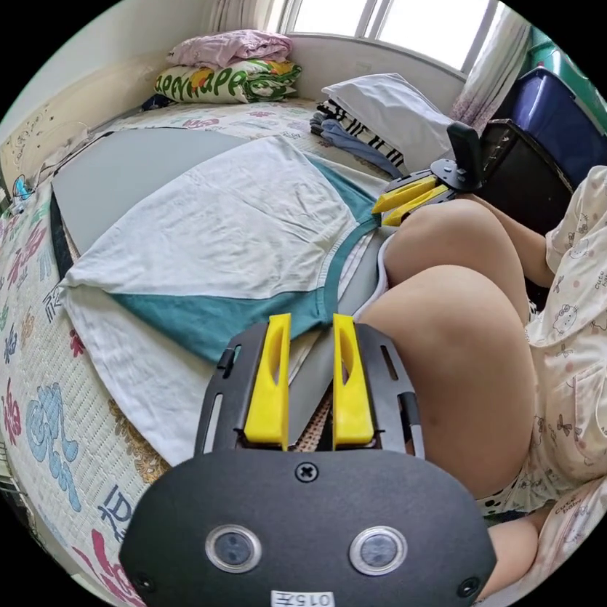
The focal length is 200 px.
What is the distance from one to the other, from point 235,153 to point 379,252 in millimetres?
536

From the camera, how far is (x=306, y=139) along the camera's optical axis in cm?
75.8

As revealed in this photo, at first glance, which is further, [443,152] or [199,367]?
[443,152]

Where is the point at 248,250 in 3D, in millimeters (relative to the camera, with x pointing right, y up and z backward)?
(-100, 96, -356)

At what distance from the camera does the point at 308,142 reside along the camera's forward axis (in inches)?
28.87

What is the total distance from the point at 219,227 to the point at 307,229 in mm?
175

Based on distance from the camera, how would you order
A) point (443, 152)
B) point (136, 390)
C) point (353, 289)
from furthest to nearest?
point (443, 152) → point (353, 289) → point (136, 390)

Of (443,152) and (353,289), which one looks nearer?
(353,289)

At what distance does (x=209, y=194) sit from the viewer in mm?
403

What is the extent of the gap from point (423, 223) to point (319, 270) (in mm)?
194

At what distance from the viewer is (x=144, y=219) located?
13.21 inches

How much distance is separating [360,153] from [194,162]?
65.8 cm

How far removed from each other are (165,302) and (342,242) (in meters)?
0.340

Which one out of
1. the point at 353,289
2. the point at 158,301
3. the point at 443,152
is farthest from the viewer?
the point at 443,152

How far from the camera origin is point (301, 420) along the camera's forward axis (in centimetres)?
24.8

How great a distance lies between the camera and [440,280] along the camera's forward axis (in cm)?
19.1

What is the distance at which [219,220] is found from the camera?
375 millimetres

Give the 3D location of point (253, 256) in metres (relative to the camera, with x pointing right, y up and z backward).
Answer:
(-0.089, 0.084, -0.352)

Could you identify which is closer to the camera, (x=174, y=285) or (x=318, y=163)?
(x=174, y=285)

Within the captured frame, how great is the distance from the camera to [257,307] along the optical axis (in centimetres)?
31.1

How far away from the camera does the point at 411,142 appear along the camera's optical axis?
550 mm

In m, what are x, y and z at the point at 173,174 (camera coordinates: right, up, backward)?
(-0.390, 0.388, -0.470)

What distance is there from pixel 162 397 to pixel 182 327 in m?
0.108
